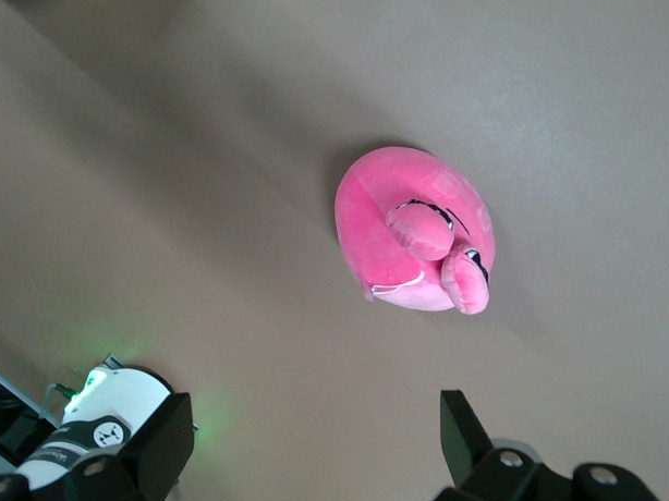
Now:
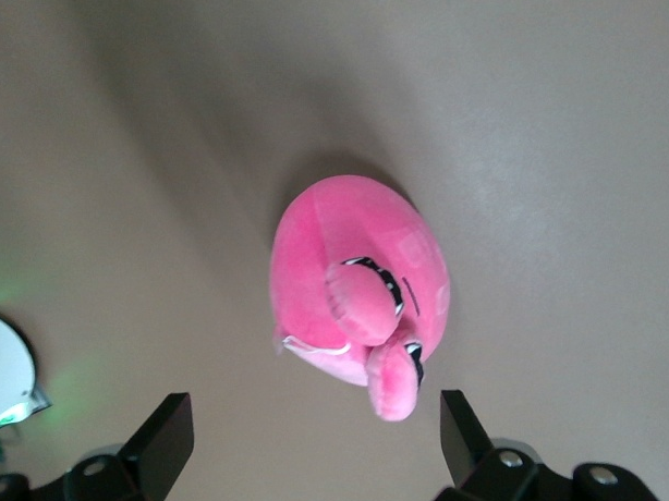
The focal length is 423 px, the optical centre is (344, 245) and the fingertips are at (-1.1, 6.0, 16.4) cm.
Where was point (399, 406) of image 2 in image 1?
[476, 298]
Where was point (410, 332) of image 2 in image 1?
[466, 245]
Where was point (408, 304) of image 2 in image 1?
[456, 225]
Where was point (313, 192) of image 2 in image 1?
[353, 171]
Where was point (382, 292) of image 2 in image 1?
[434, 215]
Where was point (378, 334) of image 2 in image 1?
[442, 246]
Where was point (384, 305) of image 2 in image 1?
[438, 223]
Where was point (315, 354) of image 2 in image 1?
[399, 290]
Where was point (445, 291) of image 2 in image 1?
[483, 212]
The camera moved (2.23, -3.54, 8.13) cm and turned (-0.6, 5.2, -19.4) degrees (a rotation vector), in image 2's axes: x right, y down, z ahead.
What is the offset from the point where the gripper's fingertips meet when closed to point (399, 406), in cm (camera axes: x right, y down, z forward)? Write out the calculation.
In image 1: (476, 298)
Lens distortion: small
Without the rotation = (476, 298) rotated by (0.6, -5.2, 19.4) degrees = (412, 326)
Disparity in y = 326 - 406 = -80 px
Pixels from centre = 326 - 245 = 81 px
Depth = (focal length × move down - pixels from centre × move ahead) / disparity = (423 × (-3.54) - 81 × 8.13) / (-80) = (-1497.42 - 658.53) / (-80) = -2155.95 / (-80) = 26.9 cm
Right of the camera = (x - centre x) × depth / focal length = (399 - 344) × 26.9 / 423 = 3.5 cm
Down from the camera = (y - centre y) × depth / focal length = (406 - 245) × 26.9 / 423 = 10.2 cm
Offset = (right, down, depth) - fingertips = (3.5, 10.2, 26.9) - (-1.1, 6.0, 16.4) = (4.6, 4.2, 10.5) cm
Between the fingers? no
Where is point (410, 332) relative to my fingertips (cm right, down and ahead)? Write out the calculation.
In image 1: (466, 245)
Lens distortion: small
Without the rotation = (466, 245) rotated by (0.6, -5.2, 19.4) degrees = (420, 274)
Disparity in y = 274 - 332 = -58 px
Pixels from centre = 274 - 245 = 29 px
Depth = (focal length × move down - pixels from centre × move ahead) / disparity = (423 × (-3.54) - 29 × 8.13) / (-58) = (-1497.42 - 235.77) / (-58) = -1733.19 / (-58) = 29.9 cm
Right of the camera = (x - centre x) × depth / focal length = (410 - 344) × 29.9 / 423 = 4.7 cm
Down from the camera = (y - centre y) × depth / focal length = (332 - 245) × 29.9 / 423 = 6.1 cm
Offset = (right, down, depth) - fingertips = (4.7, 6.1, 29.9) - (-1.1, 6.0, 16.4) = (5.8, 0.1, 13.5) cm
Between the fingers? no
